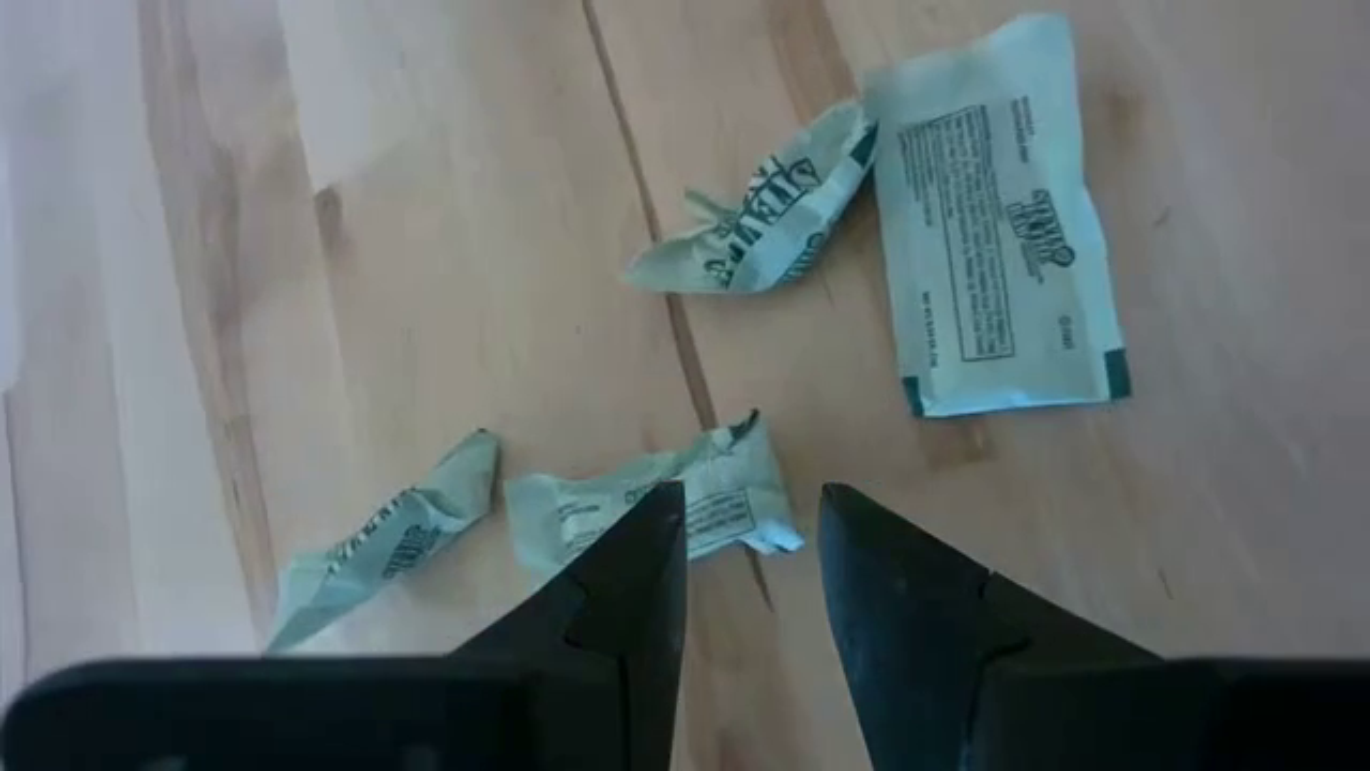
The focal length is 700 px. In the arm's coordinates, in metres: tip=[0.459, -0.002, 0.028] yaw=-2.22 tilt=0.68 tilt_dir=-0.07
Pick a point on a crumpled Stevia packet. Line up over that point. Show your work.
Crumpled Stevia packet: at (718, 491)
Going straight down, the gripper lands at: (758, 513)
Error right in the picture ~ -0.007 m
Error up in the picture ~ 0.003 m
Picture right, in the arm's axes = (cos(yaw), sin(yaw)) = (cos(-2.22), sin(-2.22)) = (-0.605, -0.797)
Picture up, in the arm's axes = (-sin(yaw), cos(yaw)) = (0.797, -0.605)
Move = error right * picture right + error up * picture up = -0.007 * (-0.605, -0.797) + 0.003 * (0.797, -0.605) = (0.007, 0.004) m
New position = tip + move = (0.459, -0.002) + (0.007, 0.004) = (0.466, 0.002) m
Length of the move = sqrt(0.007**2 + 0.004**2) = 0.008 m
Lined up already (within 0.02 m)? 0.008 < 0.02, so yes
